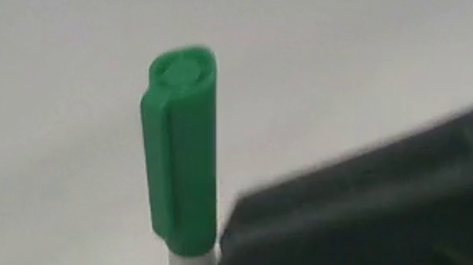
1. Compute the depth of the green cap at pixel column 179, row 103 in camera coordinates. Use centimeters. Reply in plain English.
Along the camera's viewing axis, the green cap at pixel column 179, row 103 is 10.4 cm out.
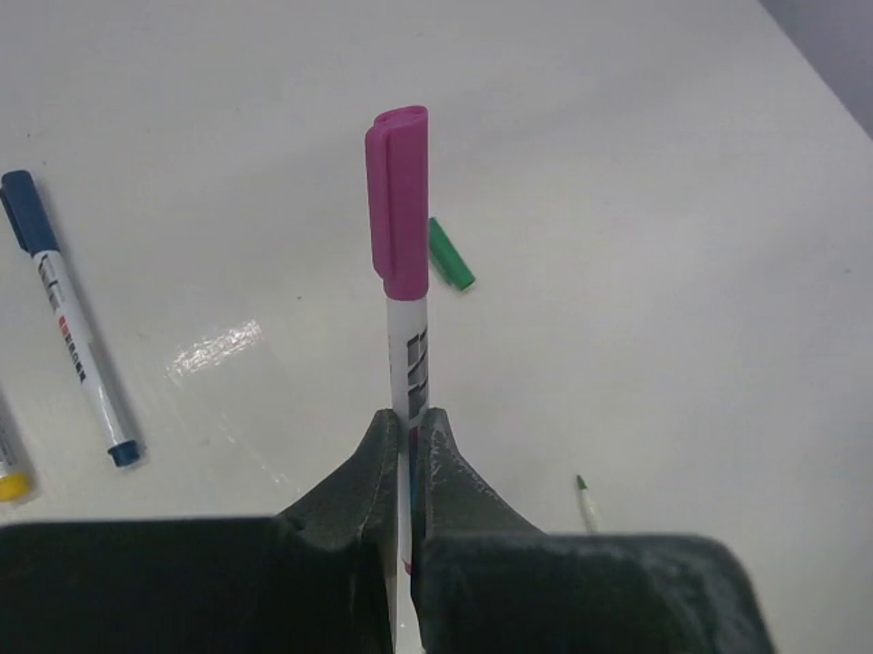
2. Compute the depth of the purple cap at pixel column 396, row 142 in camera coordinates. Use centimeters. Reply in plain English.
Along the camera's viewing axis, the purple cap at pixel column 396, row 142 is 10.5 cm out.
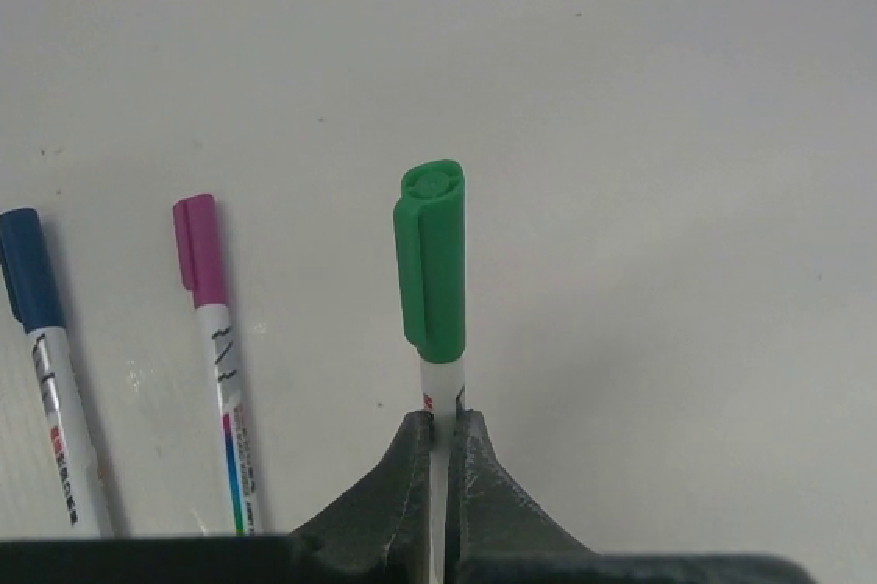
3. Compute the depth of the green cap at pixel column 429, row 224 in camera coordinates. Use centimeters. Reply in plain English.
Along the camera's viewing axis, the green cap at pixel column 429, row 224 is 10.6 cm out.
